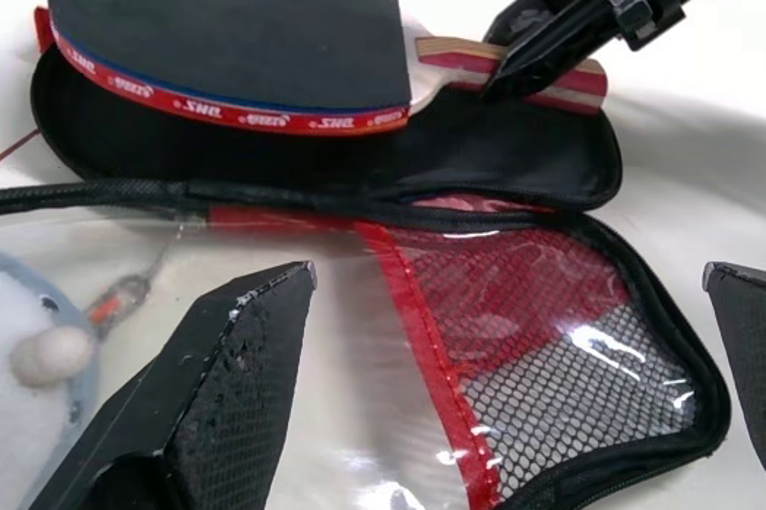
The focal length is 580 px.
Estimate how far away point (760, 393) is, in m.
0.085
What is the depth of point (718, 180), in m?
0.312
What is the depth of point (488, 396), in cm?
19.4
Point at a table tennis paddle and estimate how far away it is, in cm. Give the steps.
Location: (218, 38)
Opposite edges: (50, 8), (485, 83)
Size in pixels = sqrt((485 - 50)^2 + (83 - 8)^2) = 441 px
Real size: about 17.8 cm
Distance = focal length * real size / size in pixels = 580 * 17.8 / 441 = 23.4 cm
